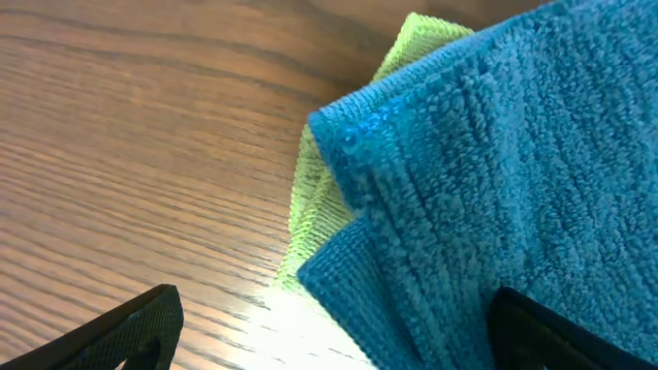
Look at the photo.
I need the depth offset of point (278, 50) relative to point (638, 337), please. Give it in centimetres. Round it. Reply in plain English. With point (638, 337) set to zero depth, point (278, 50) sits at 6 centimeters.
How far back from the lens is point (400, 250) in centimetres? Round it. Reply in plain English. In this image, the depth of point (400, 250) is roughly 9 centimeters.
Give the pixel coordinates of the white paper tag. I don't see any white paper tag in this image.
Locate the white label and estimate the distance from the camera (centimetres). I can't answer that: there isn't a white label in the photo.
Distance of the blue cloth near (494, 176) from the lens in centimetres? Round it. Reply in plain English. Measured from the camera, the blue cloth near (494, 176) is 9 centimeters away.
